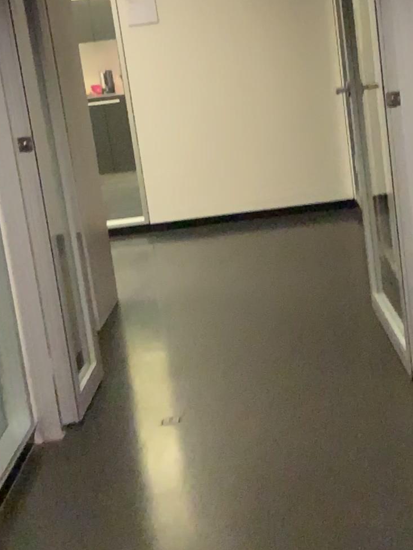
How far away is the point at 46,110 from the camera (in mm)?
3658

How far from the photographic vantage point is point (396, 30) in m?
2.97

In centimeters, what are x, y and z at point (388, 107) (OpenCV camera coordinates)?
(65, -60, 313)

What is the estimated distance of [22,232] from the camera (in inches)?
127

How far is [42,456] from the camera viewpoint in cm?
321

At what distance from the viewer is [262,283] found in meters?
4.86

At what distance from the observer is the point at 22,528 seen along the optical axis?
2767mm

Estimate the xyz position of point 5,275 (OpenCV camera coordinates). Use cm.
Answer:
(-69, 0, 317)

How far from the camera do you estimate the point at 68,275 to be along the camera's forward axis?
368 centimetres

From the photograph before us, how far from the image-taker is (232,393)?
350cm

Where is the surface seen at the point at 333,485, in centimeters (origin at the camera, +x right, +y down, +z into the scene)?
(38, 62, 273)

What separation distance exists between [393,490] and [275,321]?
1.65 meters

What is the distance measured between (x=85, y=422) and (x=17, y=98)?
47.8 inches

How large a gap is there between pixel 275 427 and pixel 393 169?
1.00 m

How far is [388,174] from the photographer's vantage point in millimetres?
3244
